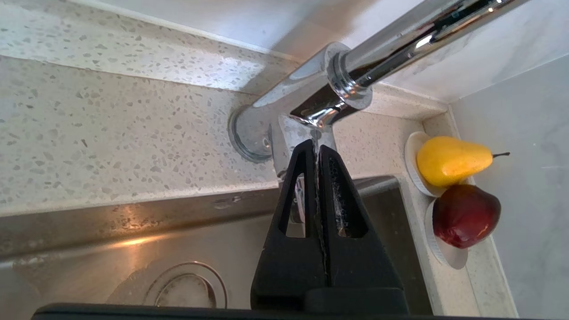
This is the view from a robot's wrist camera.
### How long would a straight line from the spot at pixel [158, 288] to the spot at pixel [368, 147] be (centimetres)? Reply in plain English.
Measured in 3D, the distance from the spot at pixel [158, 288] to the spot at pixel [368, 147] is 33.2 cm.

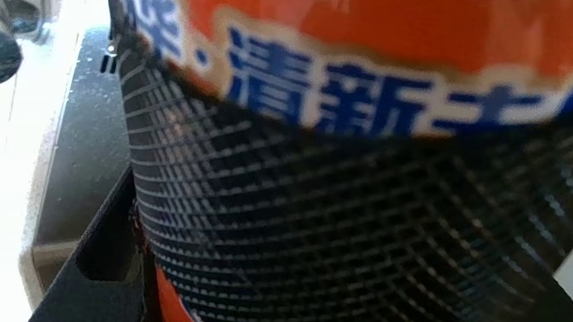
### How long would a straight line from the spot at pixel [181, 279] to the spot at pixel [10, 264] be (centimetres)? Reply in plain English.
Measured in 3D, the distance from the spot at pixel [181, 279] to the spot at pixel [10, 264] is 52.7 cm.

